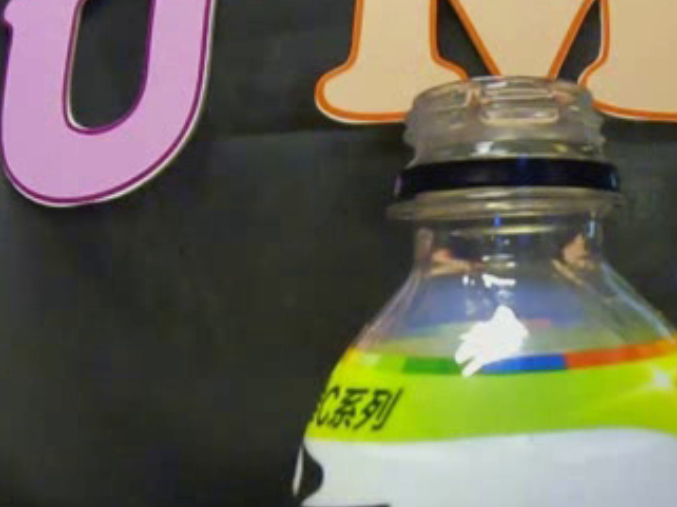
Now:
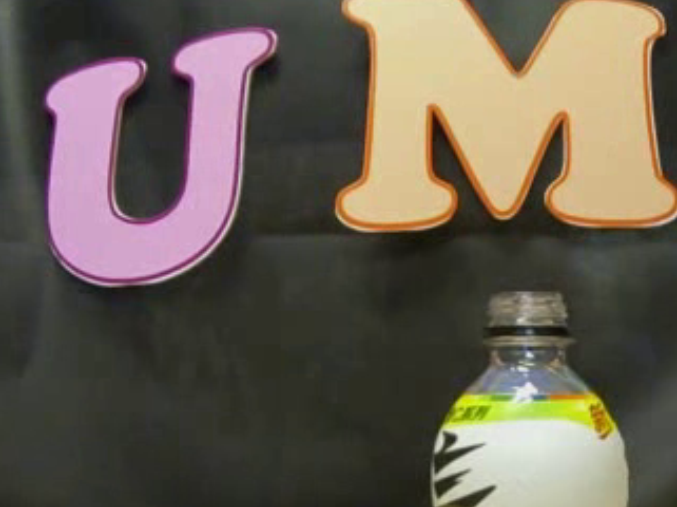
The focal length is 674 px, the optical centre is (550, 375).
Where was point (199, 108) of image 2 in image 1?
[163, 1]
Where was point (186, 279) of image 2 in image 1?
[146, 193]
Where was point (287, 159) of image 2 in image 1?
[262, 50]
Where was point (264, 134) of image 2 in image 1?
[236, 23]
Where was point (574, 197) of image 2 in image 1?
[615, 85]
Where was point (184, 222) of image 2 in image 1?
[143, 126]
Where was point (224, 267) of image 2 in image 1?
[188, 175]
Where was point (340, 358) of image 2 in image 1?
[325, 281]
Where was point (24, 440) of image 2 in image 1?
out of view
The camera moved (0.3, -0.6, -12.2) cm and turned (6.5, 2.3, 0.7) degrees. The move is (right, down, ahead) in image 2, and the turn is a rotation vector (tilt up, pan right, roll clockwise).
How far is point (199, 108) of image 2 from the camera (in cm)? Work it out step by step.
Same point in image 1: (163, 1)
Lens distortion: too large to triangulate
Depth ≈ 59.4 cm
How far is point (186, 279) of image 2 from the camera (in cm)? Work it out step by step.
Same point in image 1: (146, 193)
Lens distortion: too large to triangulate
Depth ≈ 60.3 cm
